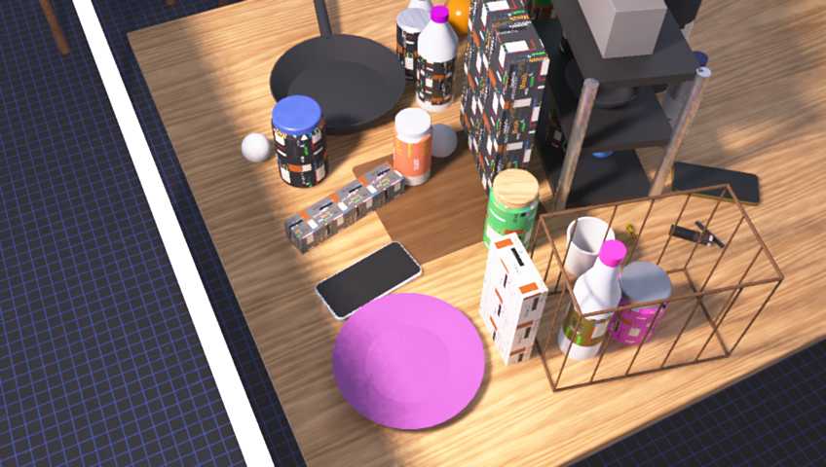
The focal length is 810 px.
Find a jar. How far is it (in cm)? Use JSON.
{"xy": [413, 145], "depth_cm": 125.1}
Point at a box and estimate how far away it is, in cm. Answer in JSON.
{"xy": [344, 207], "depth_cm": 125.5}
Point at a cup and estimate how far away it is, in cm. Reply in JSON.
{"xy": [586, 241], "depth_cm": 124.1}
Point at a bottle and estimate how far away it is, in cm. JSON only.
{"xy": [590, 299], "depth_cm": 103.4}
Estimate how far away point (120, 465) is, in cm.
174.3
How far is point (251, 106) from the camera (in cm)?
143.9
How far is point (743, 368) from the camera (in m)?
1.147
